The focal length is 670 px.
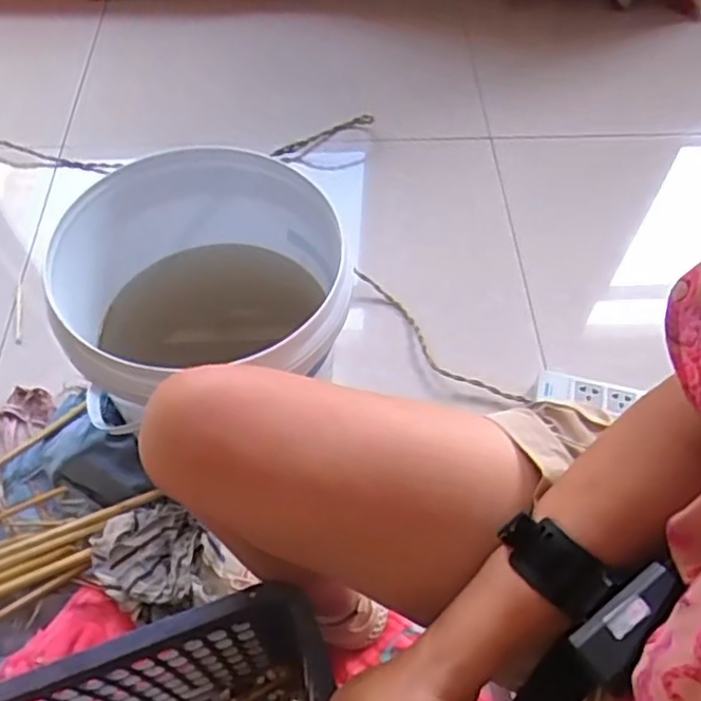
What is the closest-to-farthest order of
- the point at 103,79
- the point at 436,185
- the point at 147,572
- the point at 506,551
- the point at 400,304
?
1. the point at 506,551
2. the point at 147,572
3. the point at 400,304
4. the point at 436,185
5. the point at 103,79

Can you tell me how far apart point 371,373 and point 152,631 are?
553 millimetres

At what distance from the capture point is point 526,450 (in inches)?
17.28

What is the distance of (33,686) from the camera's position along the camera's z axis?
0.472 m

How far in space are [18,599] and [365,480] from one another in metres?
0.570

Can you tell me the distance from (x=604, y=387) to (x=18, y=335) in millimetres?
868

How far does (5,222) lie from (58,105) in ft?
1.177

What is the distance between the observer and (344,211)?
55.43 inches

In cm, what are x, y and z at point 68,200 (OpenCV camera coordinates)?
(-53.6, -28.5, 126.3)

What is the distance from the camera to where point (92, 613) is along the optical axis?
0.758m

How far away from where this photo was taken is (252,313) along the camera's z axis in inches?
36.76

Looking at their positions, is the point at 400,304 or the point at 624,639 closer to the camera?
the point at 624,639

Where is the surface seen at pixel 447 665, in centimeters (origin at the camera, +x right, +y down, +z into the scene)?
(5.4, 17.5, 37.0)

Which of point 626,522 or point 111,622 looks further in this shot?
point 111,622

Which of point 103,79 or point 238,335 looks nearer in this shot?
point 238,335

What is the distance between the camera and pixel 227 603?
0.510m

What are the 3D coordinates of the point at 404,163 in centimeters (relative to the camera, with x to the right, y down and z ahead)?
(10.8, -37.1, 131.7)

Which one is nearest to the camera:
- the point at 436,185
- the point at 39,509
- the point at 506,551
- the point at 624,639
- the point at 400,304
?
the point at 624,639

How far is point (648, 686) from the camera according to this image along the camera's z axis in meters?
0.314

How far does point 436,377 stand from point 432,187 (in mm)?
507

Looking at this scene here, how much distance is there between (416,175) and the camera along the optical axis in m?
1.312

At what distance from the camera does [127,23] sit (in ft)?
4.716

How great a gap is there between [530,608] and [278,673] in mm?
436
